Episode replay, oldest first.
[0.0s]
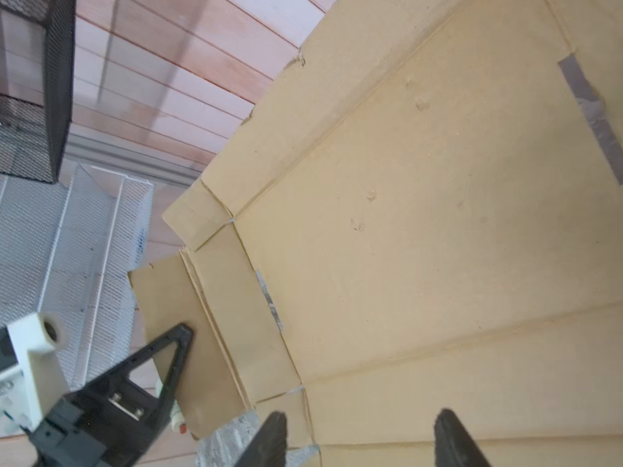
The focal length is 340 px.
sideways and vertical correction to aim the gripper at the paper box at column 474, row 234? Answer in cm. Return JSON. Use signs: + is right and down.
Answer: {"right_cm": 7.0, "down_cm": 0.0}
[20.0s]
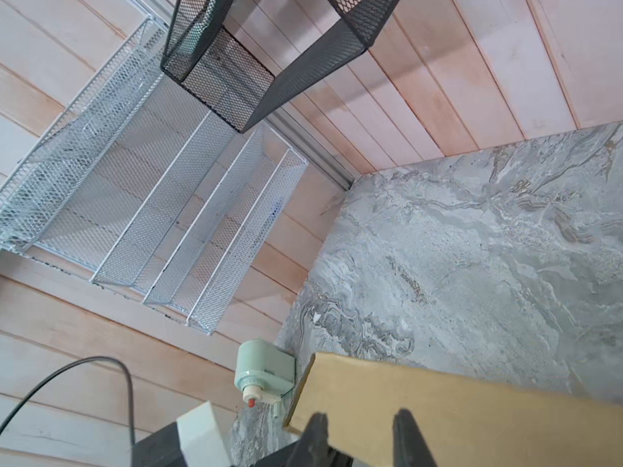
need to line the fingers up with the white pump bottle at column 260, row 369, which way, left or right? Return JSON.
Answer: {"result": "left"}
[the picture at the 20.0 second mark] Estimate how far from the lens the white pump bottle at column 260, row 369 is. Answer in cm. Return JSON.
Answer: {"result_cm": 49.3}
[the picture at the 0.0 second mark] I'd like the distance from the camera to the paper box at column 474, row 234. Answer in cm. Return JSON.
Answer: {"result_cm": 19.8}
